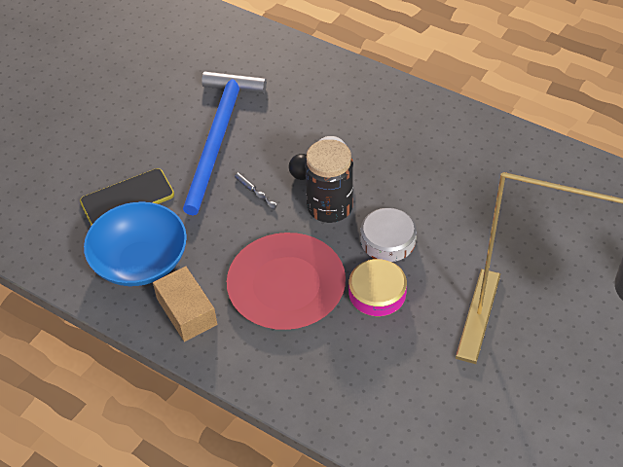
The point at (52, 340) is how far from the can @ (388, 234)?
=> 1.18 meters
How long would a straight line from the jar @ (329, 181) to the bowl @ (135, 243) be?
=> 0.32 meters
Which is closer: the jar @ (329, 181), the point at (52, 340)?
=> the jar @ (329, 181)
depth from camera for the can @ (388, 234)
=> 1.57 meters
What is the depth value of the bowl @ (135, 243)?
=> 1.61 meters
From the camera's point of view, is the point at (341, 201) more than 3 meters away?
=> no
Looking at this photo, what's the depth of the phone @ (128, 193)?
=> 1.67 meters
